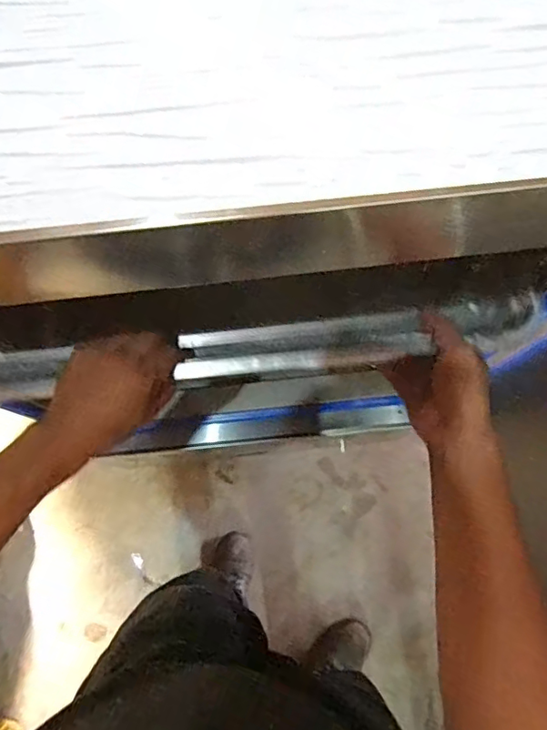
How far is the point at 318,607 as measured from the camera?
1379 mm

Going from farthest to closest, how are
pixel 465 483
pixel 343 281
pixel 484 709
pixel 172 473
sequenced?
pixel 172 473, pixel 343 281, pixel 465 483, pixel 484 709

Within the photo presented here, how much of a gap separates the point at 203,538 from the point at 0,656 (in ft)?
1.95

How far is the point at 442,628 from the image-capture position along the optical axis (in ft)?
1.33

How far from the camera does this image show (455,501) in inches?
17.09

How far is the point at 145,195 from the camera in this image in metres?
0.20

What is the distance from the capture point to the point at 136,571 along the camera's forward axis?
143.4 cm

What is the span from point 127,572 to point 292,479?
49.7 cm

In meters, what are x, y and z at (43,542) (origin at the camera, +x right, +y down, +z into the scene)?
(-0.618, 0.474, 1.457)

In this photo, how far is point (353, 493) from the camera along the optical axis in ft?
4.85

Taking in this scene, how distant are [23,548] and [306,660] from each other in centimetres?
78.6

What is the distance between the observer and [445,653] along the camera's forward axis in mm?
397

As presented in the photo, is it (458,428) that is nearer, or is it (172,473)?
(458,428)

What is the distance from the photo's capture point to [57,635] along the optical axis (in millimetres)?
1450

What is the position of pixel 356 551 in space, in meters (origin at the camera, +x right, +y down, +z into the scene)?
(0.215, 0.483, 1.429)

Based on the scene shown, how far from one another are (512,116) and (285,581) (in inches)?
53.73

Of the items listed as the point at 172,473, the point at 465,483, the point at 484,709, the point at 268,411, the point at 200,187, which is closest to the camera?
the point at 200,187

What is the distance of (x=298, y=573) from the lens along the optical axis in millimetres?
1406

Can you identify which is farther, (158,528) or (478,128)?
(158,528)

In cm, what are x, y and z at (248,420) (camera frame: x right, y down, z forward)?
(-5.2, 11.2, 109.6)

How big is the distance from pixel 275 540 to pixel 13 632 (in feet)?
2.38

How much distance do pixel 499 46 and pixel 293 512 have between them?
1337mm

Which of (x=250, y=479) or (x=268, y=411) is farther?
(x=250, y=479)
